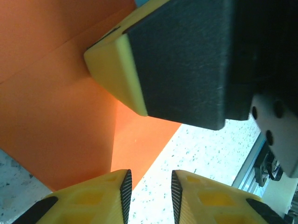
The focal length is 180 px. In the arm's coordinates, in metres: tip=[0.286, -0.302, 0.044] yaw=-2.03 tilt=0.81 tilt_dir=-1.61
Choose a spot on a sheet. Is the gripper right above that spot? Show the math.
Sheet: pixel (56, 117)
Where the gripper would land: (117, 158)
Offset right in the picture ≈ -0.034 m
Offset up in the picture ≈ 0.032 m
Picture right, in the arm's axes = (cos(yaw), sin(yaw)) = (cos(-2.03), sin(-2.03)) = (-0.443, -0.896)
Picture up, in the arm's axes = (-sin(yaw), cos(yaw)) = (0.896, -0.443)
Move = offset right * picture right + offset up * picture up = -0.034 * (-0.443, -0.896) + 0.032 * (0.896, -0.443) = (0.044, 0.016) m
Target = tip + move = (0.286, -0.302) + (0.044, 0.016) = (0.330, -0.286) m
Length of the move = sqrt(0.044^2 + 0.016^2) = 0.047 m
Lined up (within 0.02 m)? 0.047 >= 0.02, so no
